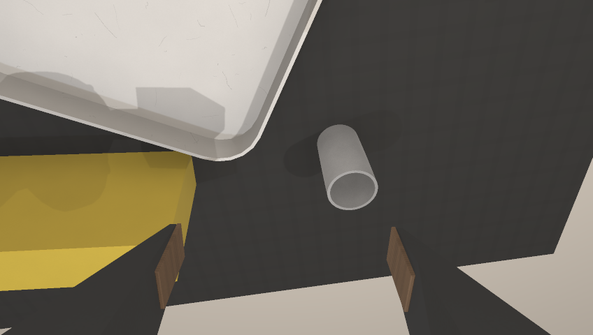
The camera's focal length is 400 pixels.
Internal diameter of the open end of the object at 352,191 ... 3.1 cm
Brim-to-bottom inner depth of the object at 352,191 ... 5.5 cm
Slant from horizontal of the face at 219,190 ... 0 deg
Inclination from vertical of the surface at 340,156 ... 0 deg
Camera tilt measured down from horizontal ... 54 deg
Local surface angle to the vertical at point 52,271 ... 90 deg
